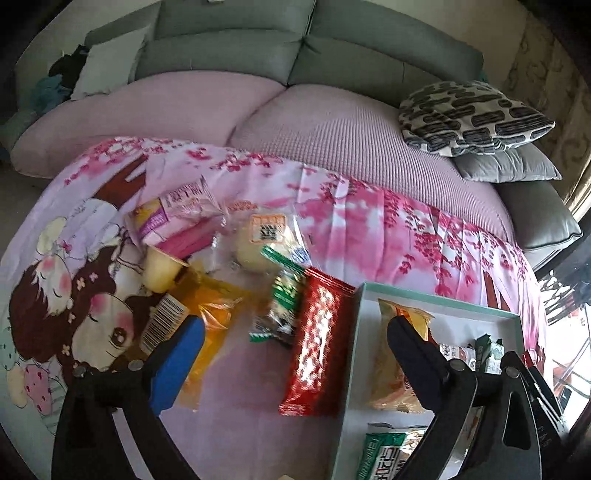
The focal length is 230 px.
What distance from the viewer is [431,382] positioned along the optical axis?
0.06 meters

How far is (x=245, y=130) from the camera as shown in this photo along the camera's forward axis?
0.40 m

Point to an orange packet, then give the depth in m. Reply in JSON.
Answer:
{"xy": [218, 314], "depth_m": 0.154}

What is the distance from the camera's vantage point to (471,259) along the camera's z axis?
0.940 feet

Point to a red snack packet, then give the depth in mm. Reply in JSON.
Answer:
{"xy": [316, 347], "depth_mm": 161}

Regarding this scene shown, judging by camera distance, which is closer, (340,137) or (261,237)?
(261,237)

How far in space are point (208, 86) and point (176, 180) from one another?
498mm

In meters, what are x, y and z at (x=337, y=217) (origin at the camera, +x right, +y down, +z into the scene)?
(0.052, -0.045, 0.273)

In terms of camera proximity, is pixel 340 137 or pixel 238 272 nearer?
pixel 238 272

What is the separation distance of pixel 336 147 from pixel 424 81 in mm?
630

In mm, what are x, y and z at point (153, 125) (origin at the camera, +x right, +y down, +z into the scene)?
(-317, -288, 375)

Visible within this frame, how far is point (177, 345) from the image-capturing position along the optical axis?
7.9 centimetres

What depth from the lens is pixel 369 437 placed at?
0.442 feet

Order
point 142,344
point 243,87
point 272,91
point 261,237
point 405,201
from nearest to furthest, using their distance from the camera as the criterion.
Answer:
point 142,344, point 261,237, point 405,201, point 243,87, point 272,91

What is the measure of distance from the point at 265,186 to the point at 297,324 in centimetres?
18.5

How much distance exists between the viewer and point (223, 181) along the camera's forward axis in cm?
27.7

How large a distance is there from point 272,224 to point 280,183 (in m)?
0.12

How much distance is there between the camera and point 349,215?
0.920ft

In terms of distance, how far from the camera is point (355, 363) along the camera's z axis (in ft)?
0.59

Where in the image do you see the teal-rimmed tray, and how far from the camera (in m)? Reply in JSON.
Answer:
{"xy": [364, 345], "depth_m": 0.191}

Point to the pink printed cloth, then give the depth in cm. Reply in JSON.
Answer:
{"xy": [369, 222], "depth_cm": 28.0}
